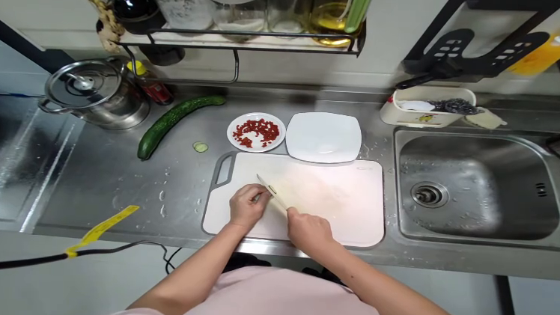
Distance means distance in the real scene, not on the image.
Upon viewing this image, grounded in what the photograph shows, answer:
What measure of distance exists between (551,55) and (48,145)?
111.3 cm

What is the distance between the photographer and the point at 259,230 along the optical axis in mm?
508

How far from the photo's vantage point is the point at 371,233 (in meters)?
0.49

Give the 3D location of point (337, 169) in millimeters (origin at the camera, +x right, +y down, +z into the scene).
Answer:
(135, 41, 566)

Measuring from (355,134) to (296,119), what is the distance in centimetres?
15.0

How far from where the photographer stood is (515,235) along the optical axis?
0.65m

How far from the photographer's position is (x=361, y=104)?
2.158ft

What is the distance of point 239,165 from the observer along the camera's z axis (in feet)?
1.87

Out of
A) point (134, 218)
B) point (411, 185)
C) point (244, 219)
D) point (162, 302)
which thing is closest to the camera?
point (162, 302)

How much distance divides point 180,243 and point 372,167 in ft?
1.63

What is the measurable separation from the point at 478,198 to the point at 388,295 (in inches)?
25.30

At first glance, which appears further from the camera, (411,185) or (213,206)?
(411,185)

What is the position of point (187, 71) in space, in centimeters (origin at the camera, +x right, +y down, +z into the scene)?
(-23.5, -28.2, 62.8)

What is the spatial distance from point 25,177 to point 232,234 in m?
0.60

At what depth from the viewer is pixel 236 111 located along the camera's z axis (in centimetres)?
66.1

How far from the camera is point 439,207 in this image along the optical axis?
2.438ft

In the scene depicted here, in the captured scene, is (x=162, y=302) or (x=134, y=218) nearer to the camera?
(x=162, y=302)

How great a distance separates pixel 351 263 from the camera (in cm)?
34.1

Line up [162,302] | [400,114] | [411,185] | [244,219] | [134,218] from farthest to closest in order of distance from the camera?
1. [411,185]
2. [400,114]
3. [134,218]
4. [244,219]
5. [162,302]

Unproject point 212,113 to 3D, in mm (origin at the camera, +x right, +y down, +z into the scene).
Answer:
(-185, -155, 658)

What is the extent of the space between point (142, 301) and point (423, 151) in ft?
2.57

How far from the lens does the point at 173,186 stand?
556mm

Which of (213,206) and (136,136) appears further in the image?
(136,136)
